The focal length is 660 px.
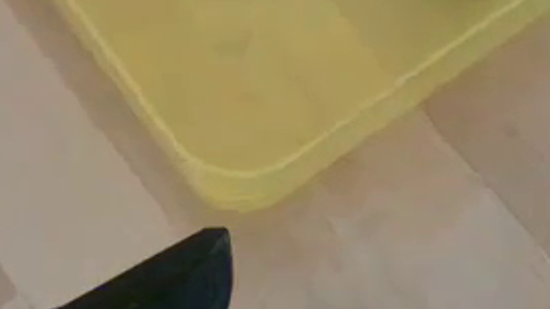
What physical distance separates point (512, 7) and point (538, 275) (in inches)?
3.76

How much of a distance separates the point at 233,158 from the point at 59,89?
61 millimetres

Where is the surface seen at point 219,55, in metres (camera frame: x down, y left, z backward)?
(-0.035, 0.019, -0.234)

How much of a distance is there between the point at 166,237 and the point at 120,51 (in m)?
0.067

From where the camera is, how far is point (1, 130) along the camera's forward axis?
22.0 centimetres

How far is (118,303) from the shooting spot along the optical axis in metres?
0.079

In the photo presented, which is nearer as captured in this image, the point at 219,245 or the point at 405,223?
the point at 219,245

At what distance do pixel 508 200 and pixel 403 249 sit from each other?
4.3 centimetres

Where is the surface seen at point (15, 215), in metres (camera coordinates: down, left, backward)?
(0.018, 0.077, -0.211)

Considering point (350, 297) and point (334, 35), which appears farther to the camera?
point (334, 35)

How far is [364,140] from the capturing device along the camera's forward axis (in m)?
0.227

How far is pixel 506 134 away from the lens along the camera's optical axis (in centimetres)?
23.2

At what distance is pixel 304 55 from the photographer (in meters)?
0.236

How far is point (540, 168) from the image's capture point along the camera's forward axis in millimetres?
228

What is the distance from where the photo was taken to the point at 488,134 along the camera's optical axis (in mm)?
231

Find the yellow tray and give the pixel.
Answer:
(330,118)

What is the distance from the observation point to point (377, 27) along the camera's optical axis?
24.2 centimetres

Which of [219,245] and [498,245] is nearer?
[219,245]
